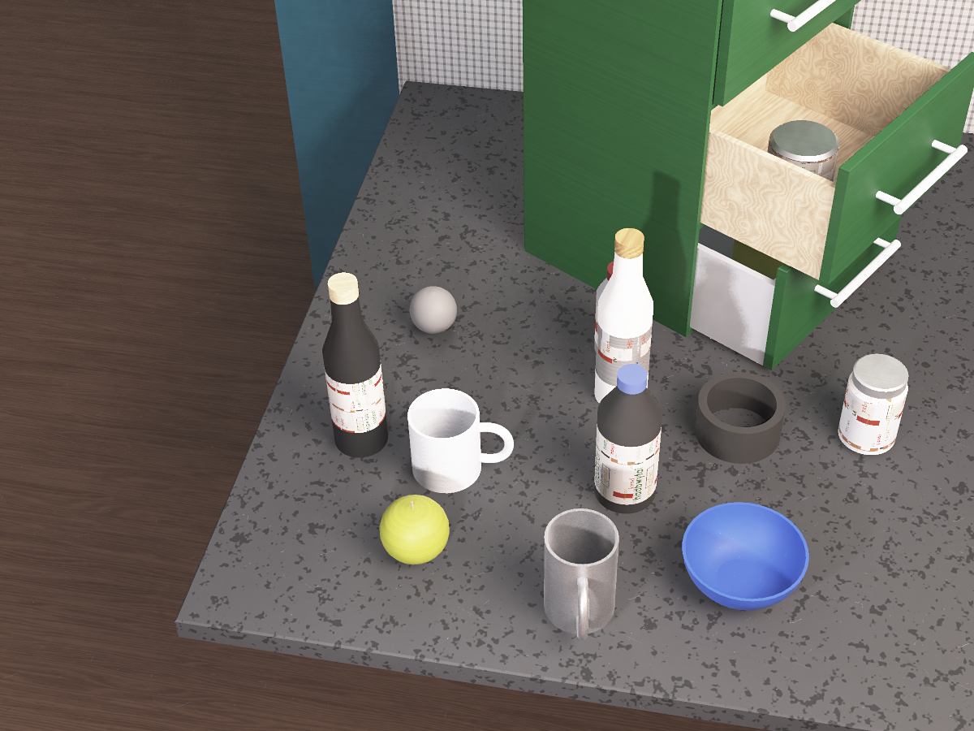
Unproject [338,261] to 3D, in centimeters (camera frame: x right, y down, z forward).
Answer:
(-19.0, -13.2, 186.2)

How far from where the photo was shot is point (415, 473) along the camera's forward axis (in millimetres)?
1585

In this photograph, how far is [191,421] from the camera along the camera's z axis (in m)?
2.817

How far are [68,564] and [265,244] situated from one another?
91.4 centimetres

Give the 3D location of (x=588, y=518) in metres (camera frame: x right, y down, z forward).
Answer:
(0.099, 0.149, 1.424)

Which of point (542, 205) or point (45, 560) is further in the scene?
point (45, 560)

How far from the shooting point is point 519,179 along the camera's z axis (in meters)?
1.976

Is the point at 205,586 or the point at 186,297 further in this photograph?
the point at 186,297

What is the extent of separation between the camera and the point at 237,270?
123.50 inches

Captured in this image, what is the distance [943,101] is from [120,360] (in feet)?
6.123

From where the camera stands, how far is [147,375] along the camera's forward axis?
9.554 feet

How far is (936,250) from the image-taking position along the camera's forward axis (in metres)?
1.850

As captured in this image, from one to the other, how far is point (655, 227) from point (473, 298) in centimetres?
25.8

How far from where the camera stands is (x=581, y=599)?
53.72 inches

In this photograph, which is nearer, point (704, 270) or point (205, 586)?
point (205, 586)

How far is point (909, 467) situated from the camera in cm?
159.0

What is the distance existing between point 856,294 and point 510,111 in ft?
1.919
